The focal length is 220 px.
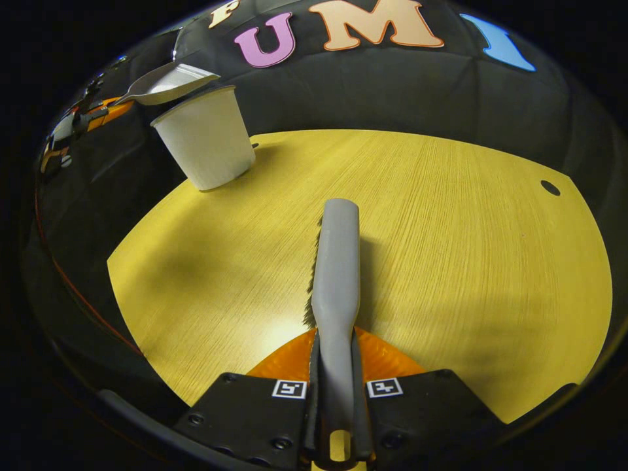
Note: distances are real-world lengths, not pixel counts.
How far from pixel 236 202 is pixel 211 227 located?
5.7 cm

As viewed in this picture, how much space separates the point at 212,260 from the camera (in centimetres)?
22.3

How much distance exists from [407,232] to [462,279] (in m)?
0.076

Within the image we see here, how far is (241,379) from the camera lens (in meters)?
0.068

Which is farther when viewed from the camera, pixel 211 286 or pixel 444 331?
pixel 211 286

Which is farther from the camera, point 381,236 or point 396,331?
point 381,236

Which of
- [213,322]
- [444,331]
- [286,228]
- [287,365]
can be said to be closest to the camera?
[287,365]

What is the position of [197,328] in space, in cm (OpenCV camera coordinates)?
(-11.8, 10.1, 16.6)

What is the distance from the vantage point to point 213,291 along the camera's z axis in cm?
19.3

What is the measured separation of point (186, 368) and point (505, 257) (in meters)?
0.338

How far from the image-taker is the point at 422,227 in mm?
193

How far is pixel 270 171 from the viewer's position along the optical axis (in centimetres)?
34.3

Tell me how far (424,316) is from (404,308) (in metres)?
0.018

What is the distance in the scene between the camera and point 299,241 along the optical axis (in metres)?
0.214

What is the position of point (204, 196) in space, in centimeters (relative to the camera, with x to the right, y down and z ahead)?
(-20.0, -8.0, 34.0)

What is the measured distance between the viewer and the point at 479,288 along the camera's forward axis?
133mm

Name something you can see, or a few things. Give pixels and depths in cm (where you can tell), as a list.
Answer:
- desktop (453,248): 16.7 cm
- grey broom (335,261): 12.6 cm
- bin (204,140)
- dustpan (168,82)

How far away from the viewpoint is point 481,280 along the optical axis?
0.137 meters
